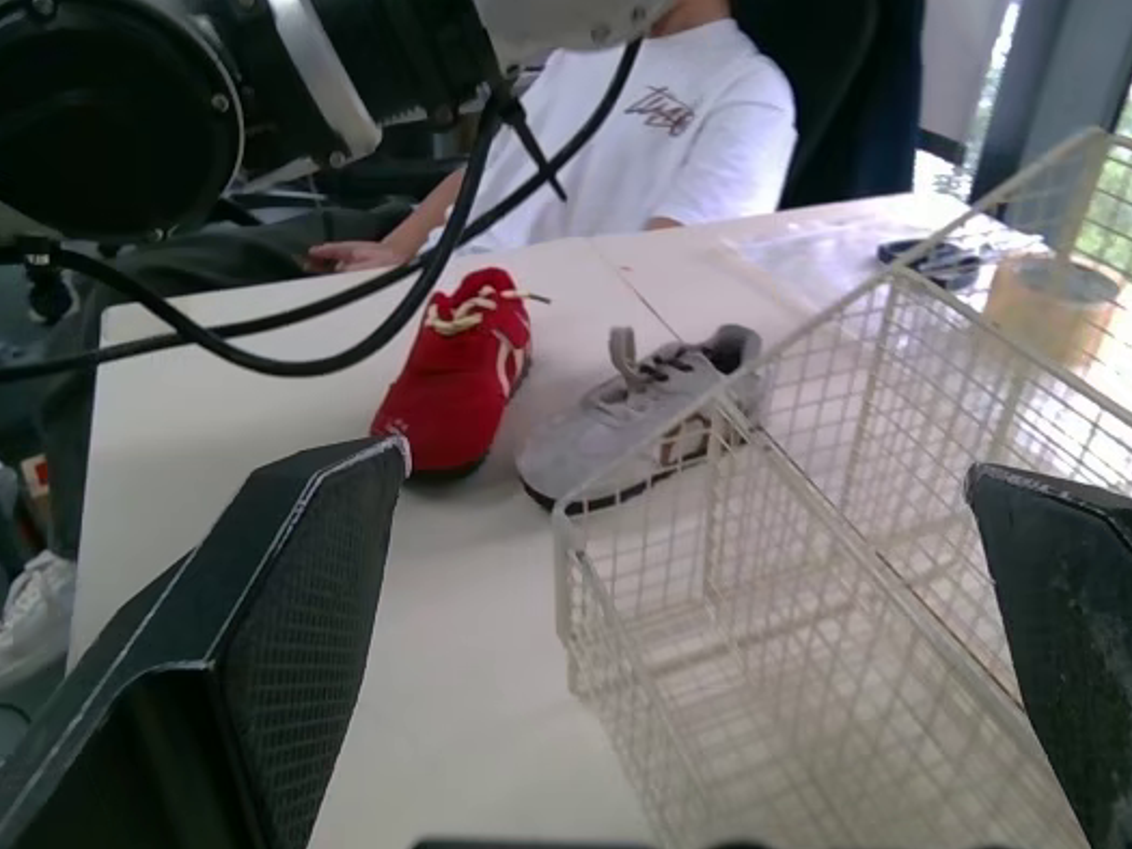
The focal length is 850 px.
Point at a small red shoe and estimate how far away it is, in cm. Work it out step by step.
Pixel: (460, 371)
Edge pixels: (411, 349), (512, 397)
Size in pixels = √((512 - 411)² + (397 - 349)²) = 112 px
Real size ≈ 6.5 cm
Depth = focal length × real size / size in pixels = 850 × 6.5 / 112 = 49.3 cm
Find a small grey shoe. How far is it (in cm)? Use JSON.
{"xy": [634, 412], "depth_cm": 44.4}
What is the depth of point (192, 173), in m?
0.225
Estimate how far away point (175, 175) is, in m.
0.223
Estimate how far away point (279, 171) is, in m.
0.249
